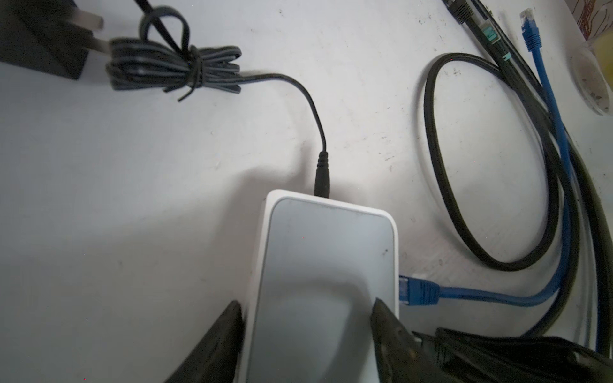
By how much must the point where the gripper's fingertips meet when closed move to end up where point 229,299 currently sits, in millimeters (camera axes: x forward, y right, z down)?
(4, -34, -3)

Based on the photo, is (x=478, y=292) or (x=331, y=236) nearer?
(x=331, y=236)

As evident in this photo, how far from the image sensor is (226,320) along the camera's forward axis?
0.08m

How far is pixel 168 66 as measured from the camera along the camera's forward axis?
0.08 meters

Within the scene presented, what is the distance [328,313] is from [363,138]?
0.328 feet

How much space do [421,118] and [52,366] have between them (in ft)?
0.76

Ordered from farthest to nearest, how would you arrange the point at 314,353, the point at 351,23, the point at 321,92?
the point at 351,23
the point at 321,92
the point at 314,353

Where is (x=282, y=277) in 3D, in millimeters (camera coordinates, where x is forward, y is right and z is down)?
(84, -9, 33)

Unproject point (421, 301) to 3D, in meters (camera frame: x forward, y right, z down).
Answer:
(0.115, 0.062, 0.058)

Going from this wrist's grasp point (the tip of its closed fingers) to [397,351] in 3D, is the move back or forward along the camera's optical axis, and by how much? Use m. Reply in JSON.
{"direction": "back", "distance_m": 0.026}

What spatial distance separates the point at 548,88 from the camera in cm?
23.8

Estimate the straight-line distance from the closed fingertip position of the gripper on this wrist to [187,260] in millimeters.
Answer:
55

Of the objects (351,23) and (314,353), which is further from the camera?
(351,23)

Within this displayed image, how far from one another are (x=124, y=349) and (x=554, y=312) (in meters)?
0.28

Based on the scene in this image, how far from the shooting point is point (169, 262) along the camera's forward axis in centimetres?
9.3

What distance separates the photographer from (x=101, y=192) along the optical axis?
88 millimetres

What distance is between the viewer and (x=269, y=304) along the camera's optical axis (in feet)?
0.27

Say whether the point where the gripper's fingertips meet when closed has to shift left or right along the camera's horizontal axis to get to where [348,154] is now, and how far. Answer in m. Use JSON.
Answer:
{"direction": "right", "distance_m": 0.028}

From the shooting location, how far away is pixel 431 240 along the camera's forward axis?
147mm

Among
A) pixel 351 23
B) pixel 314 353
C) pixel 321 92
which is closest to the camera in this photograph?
pixel 314 353

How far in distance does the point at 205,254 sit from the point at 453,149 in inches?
7.61

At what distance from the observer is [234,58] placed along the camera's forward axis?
0.11m

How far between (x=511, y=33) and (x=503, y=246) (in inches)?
10.10

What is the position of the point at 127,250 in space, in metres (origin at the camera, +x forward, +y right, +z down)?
(0.088, -0.073, 0.025)

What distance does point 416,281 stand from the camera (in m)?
0.12

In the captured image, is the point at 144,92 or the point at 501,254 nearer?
the point at 144,92

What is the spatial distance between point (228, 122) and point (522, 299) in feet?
0.74
